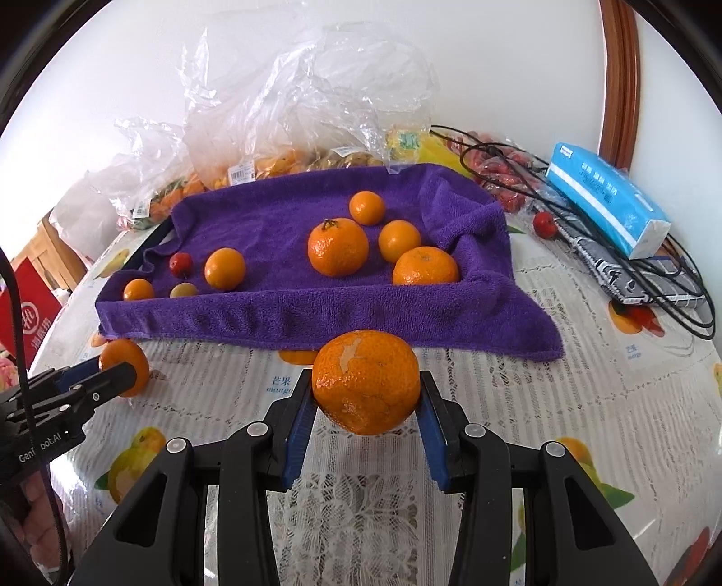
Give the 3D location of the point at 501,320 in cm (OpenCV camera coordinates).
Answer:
(7.7, 0.8, 14.5)

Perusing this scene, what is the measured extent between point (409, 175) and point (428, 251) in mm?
156

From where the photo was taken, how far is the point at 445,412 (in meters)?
0.086

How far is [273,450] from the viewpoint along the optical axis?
0.232 feet

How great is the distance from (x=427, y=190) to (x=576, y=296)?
167 millimetres

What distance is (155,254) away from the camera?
240 mm

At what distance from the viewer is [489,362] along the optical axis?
0.489ft

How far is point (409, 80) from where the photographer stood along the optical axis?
8.17 inches

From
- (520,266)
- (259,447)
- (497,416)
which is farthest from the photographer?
(520,266)

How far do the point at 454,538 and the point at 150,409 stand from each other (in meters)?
0.198

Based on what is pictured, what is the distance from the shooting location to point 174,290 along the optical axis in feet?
0.598

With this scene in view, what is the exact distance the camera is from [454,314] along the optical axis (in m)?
0.145

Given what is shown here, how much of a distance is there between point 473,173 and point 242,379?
0.287 m

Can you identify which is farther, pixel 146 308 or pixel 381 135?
pixel 381 135

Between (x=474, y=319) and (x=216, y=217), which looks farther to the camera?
(x=216, y=217)

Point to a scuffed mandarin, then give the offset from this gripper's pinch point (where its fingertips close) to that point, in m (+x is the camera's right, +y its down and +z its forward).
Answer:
[366,381], offset (-0.001, -0.010, -0.033)

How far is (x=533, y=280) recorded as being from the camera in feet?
0.624

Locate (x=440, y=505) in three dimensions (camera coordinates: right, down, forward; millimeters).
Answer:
(34, 91, 100)

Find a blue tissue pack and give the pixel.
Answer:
(605, 199)
